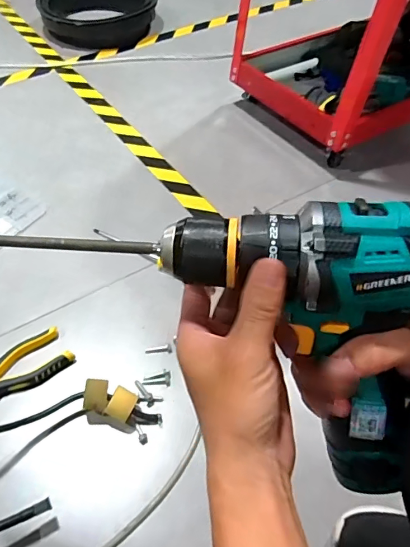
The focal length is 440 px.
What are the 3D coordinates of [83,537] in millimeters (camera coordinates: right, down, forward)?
(-143, 300, 509)

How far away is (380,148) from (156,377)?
0.716 metres

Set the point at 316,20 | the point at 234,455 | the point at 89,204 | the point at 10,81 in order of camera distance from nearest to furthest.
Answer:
the point at 234,455, the point at 89,204, the point at 10,81, the point at 316,20

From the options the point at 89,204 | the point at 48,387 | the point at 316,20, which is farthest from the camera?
the point at 316,20

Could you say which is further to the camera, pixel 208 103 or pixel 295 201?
pixel 208 103

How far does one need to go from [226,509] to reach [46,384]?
1.460 feet

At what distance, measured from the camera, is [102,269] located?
0.765m

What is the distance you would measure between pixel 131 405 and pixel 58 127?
0.752 metres

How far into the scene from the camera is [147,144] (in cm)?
97.2

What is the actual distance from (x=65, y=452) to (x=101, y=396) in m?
0.083

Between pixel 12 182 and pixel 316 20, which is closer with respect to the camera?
pixel 12 182

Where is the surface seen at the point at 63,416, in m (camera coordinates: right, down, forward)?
(-0.195, 0.193, 0.589)

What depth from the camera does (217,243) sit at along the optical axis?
0.264 metres

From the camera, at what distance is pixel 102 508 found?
529 millimetres

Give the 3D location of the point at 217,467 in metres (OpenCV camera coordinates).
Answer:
(0.005, 0.100, 0.238)

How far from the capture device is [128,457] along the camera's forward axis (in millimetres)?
569

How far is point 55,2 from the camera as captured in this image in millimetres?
1323

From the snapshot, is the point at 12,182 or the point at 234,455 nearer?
the point at 234,455

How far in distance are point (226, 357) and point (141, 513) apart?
37.9cm

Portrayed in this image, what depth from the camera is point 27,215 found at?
2.645 feet

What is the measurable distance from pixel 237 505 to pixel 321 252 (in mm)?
135

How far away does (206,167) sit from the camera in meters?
0.952

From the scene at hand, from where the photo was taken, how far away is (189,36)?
4.309 feet
